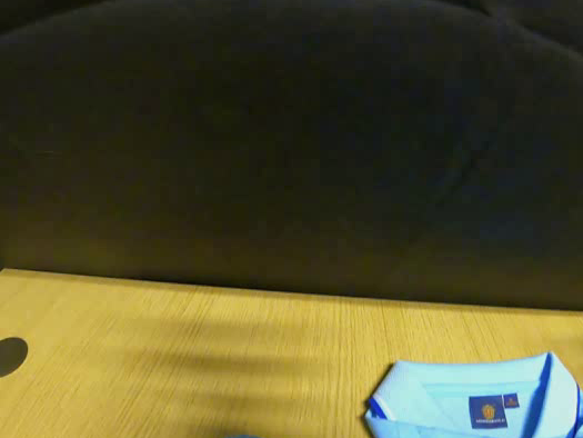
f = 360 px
Query: Who's closer to the camera, the point at (506, 151) or the wooden table @ (133, 385)?
Result: I'd say the point at (506, 151).
Query: Which lies at a shorter distance from the camera: the point at (513, 388) or the point at (172, 120)?
Result: Should be the point at (172, 120).
Query: Is the point at (61, 77) or is the point at (418, 238) the farther one from the camera?
Result: The point at (418, 238) is farther.
Query: Which lies at a shorter distance from the camera: the point at (124, 360) or the point at (136, 314)?
Result: The point at (124, 360) is in front.
Query: The wooden table @ (133, 385) to the point at (136, 314), how far?
Result: Roughly 4 inches.
Query: Please estimate how far the point at (418, 238) lies from the point at (172, 120).
Result: Somewhere around 7 inches.
Query: Any idea how far the point at (506, 151) is from the point at (513, 388)?
Result: Close to 8 inches.
